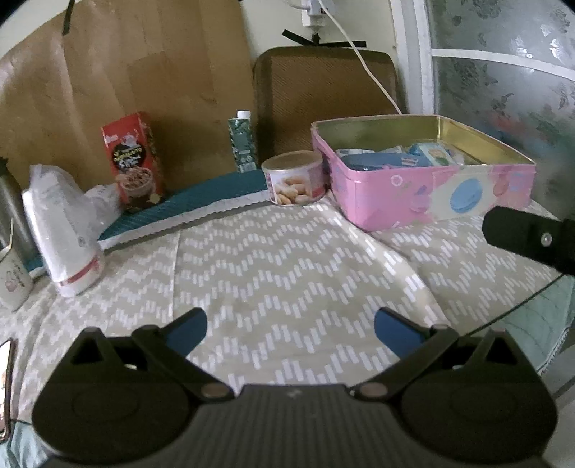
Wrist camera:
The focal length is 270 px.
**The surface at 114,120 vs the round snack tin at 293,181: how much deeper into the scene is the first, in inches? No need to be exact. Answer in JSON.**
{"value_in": 4}

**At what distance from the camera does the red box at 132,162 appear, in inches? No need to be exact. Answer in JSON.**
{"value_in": 16}

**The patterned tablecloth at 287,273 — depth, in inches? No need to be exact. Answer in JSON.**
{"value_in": 10}

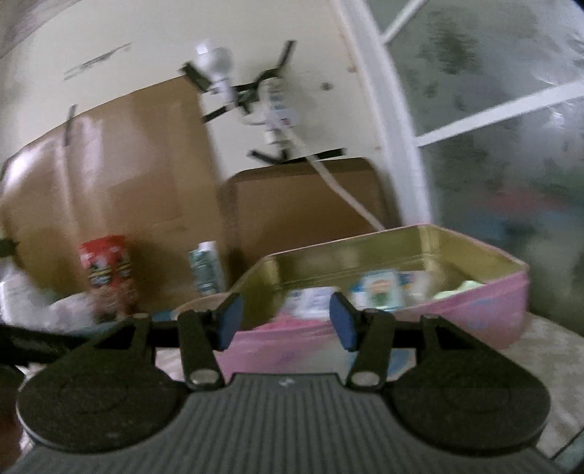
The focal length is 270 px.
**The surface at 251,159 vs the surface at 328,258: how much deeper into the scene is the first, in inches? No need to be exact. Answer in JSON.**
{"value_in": 4}

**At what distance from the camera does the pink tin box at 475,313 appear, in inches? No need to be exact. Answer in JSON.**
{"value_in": 6}

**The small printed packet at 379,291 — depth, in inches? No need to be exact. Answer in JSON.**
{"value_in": 11}

